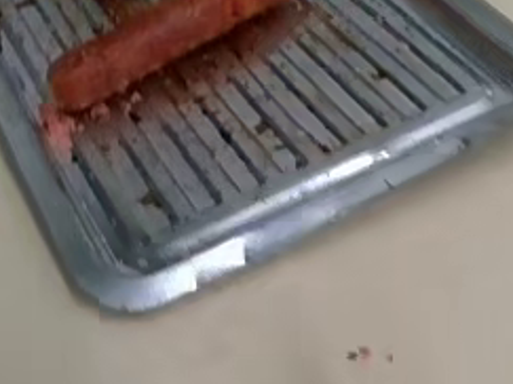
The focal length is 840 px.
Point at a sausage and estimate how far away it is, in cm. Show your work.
Pixel: (184, 22)
Edges: (162, 1), (189, 51)
Span in the image = sqrt((189 - 162)**2 + (51 - 1)**2) = 57 px
True span ~ 1.7 cm
Depth = focal length * true span / span in the image = 840 * 1.7 / 57 = 25.1 cm
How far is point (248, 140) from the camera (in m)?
0.235
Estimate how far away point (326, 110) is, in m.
0.241
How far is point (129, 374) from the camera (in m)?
0.192
